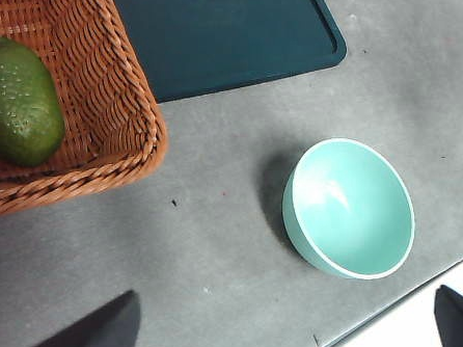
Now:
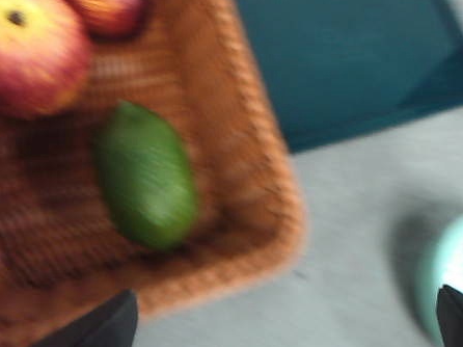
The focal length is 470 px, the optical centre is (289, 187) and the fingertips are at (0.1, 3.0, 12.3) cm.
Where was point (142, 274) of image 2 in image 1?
[9, 185]
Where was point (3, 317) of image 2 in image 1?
out of view
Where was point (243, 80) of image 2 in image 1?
[104, 19]
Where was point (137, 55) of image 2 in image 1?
[5, 7]
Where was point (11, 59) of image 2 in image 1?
out of view
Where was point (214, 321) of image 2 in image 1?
[88, 240]
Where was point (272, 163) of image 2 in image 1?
[132, 88]
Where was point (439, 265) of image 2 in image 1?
[296, 183]
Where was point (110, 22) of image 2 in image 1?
out of view
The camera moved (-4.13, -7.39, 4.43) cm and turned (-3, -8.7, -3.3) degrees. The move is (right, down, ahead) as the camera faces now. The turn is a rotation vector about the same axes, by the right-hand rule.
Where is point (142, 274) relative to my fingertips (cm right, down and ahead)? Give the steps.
Same point in image 1: (9, 185)
Lens distortion: small
Corrected for the turn = (9, 185) rotated by (3, 8.7, 3.3) degrees = (99, 148)
Disparity in y = 148 - 274 = -126 px
Pixels from centre = 148 - 187 = -39 px
Depth = (focal length * move down - pixels from centre * move ahead) / disparity = (470 * (-7.39) - (-39) * 4.43) / (-126) = (-3473.3 - (-172.77)) / (-126) = -3300.53 / (-126) = 26.2 cm
Right of the camera = (x - centre x) * depth / focal length = (142 - 289) * 26.2 / 470 = -8.2 cm
Down from the camera = (y - centre y) * depth / focal length = (274 - 187) * 26.2 / 470 = 4.8 cm
From the fingertips = (right, down, depth) - fingertips = (-8.2, 4.8, 26.2) - (0.1, 3.0, 12.3) = (-8.3, 1.8, 13.9) cm
If I closed now, would that point be between the fingertips? no
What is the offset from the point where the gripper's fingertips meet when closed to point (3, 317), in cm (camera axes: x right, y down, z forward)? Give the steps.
Same point in image 1: out of view, so can't triangulate
Estimated depth ≈ 23.0 cm
Right of the camera = (x - centre x) * depth / focal length = (3 - 289) * 23.0 / 470 = -14.0 cm
Down from the camera = (y - centre y) * depth / focal length = (317 - 187) * 23.0 / 470 = 6.4 cm
From the fingertips = (right, down, depth) - fingertips = (-14.0, 6.4, 23.0) - (0.1, 3.0, 12.3) = (-14.1, 3.4, 10.7) cm
If I closed now, would that point be between the fingertips? no
